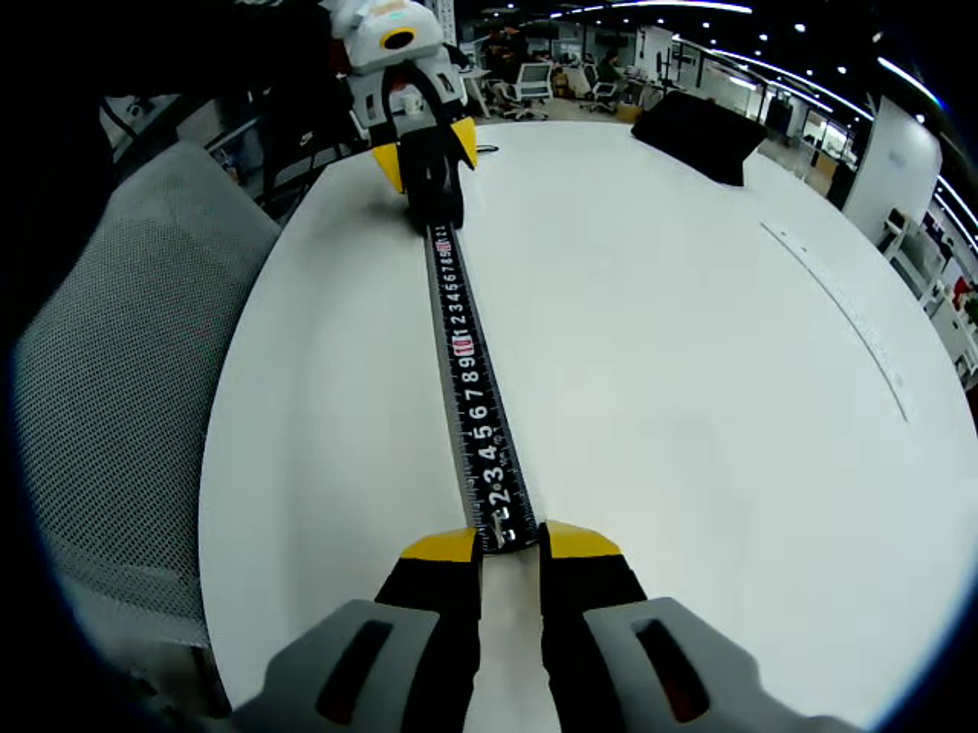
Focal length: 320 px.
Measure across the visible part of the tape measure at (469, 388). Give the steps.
Real span ~ 2.5 cm
Edge pixels: (445, 395), (495, 382)
Span in the image = sqrt((495 - 445)**2 + (395 - 382)**2) = 52 px
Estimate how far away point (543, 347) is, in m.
0.178
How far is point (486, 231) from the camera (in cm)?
24.9
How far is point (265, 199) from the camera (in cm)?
79.8
